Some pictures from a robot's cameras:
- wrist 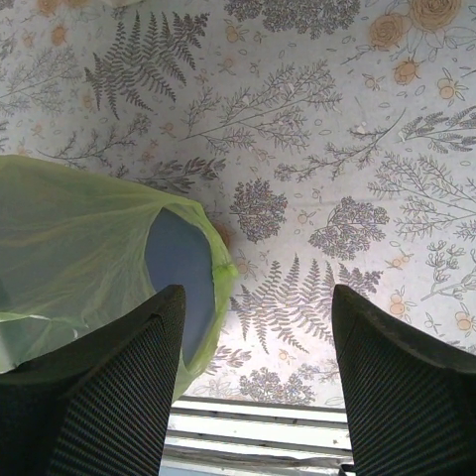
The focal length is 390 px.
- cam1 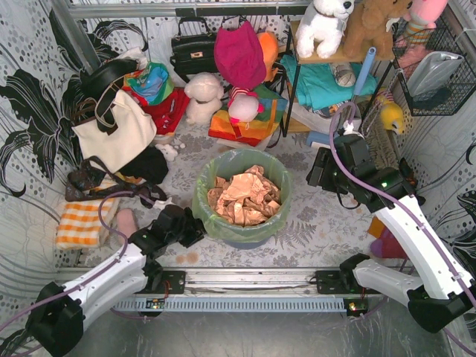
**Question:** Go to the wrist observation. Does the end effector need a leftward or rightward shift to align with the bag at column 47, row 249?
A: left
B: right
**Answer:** A

